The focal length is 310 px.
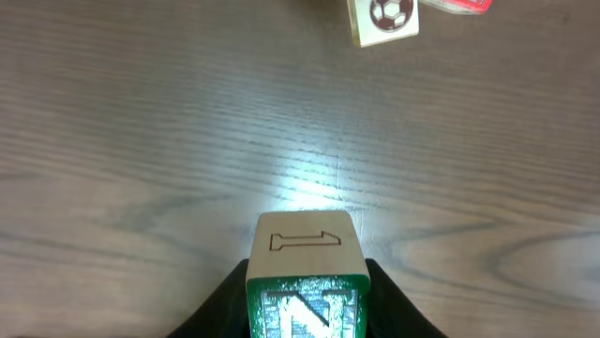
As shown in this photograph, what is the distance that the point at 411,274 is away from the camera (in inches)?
10.57

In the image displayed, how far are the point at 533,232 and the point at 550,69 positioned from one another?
132 mm

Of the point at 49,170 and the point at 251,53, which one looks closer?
the point at 251,53

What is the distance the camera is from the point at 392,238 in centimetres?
25.0

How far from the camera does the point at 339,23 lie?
179 millimetres

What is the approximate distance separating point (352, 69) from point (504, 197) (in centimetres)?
15.6

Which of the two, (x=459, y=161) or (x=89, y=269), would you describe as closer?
(x=459, y=161)

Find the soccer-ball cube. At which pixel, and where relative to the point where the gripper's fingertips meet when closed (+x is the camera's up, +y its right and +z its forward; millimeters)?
[383,19], offset (108, 42, 55)

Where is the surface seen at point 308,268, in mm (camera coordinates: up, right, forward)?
(-24, 2, 73)

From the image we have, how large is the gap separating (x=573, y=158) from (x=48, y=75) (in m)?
0.36

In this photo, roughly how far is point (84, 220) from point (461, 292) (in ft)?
1.09

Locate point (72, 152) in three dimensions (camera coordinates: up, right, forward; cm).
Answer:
(1.2, -16.6, 21.8)

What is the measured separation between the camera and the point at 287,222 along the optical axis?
0.09m

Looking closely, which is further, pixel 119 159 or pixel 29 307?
pixel 29 307

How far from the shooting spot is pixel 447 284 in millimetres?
273

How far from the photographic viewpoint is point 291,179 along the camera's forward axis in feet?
0.74

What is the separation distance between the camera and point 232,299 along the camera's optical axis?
0.235ft

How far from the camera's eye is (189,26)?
18.1cm
